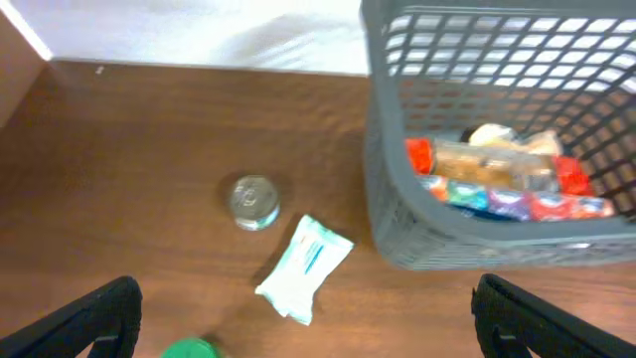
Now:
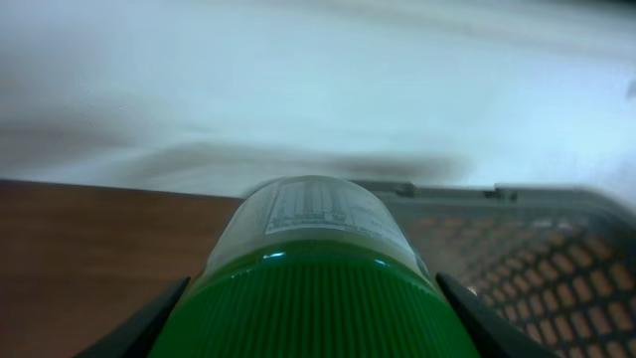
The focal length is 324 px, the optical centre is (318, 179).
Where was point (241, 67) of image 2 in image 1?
out of view
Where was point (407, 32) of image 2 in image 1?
out of view
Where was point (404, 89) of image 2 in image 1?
out of view
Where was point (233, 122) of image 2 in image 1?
out of view
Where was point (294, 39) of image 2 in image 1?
out of view
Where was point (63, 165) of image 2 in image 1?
[195, 40]
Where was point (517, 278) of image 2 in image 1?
[599, 108]
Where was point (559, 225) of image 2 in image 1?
out of view
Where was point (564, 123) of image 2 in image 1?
out of view
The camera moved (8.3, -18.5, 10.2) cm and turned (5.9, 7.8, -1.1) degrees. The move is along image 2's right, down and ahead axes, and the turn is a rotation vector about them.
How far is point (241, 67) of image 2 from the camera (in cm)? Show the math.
In image 1: out of view, so can't triangulate
Depth by eye ≈ 35.9 cm
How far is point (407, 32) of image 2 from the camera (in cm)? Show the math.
In image 1: out of view, so can't triangulate
Depth by eye ≈ 32.6 cm
